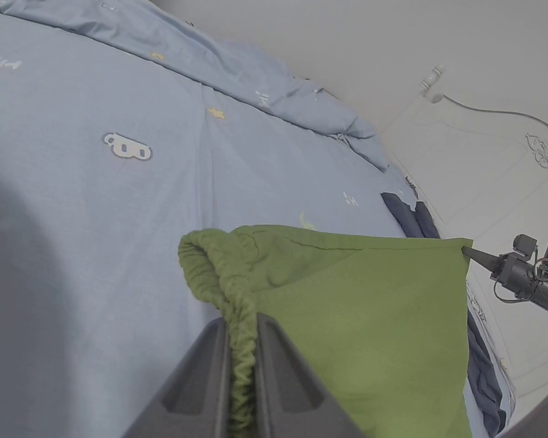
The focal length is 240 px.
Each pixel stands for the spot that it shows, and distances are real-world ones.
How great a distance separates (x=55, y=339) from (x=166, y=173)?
0.558 feet

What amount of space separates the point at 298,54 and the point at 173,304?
1602 mm

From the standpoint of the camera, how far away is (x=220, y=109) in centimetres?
37.3

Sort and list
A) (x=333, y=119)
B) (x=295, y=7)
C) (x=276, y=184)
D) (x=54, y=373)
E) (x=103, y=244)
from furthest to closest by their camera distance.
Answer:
1. (x=295, y=7)
2. (x=333, y=119)
3. (x=276, y=184)
4. (x=103, y=244)
5. (x=54, y=373)

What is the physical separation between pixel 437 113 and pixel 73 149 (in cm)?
136.6

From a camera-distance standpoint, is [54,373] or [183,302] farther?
[183,302]

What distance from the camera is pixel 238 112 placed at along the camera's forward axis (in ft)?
1.342

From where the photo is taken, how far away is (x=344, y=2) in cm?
105.4

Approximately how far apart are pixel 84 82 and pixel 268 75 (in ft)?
1.411

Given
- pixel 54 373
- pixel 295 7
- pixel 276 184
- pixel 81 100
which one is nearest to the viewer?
pixel 54 373

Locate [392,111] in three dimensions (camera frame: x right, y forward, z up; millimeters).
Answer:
(697, 1213, 601)

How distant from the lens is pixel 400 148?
1137mm

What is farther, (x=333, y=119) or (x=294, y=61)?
(x=294, y=61)

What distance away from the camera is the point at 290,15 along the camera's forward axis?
108.8cm

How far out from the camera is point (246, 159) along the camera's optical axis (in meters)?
0.320

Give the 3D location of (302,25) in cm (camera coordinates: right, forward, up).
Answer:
(20.5, 114.6, 114.7)

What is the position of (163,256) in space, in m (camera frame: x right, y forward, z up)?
(-0.082, 0.164, -0.029)

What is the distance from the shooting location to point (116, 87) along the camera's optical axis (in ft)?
0.783

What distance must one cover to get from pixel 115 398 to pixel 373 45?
1.888m

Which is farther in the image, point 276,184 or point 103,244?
point 276,184

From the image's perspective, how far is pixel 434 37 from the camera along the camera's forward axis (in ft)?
3.404

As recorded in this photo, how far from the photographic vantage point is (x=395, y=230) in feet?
1.791

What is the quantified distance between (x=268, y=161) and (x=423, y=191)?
961 millimetres
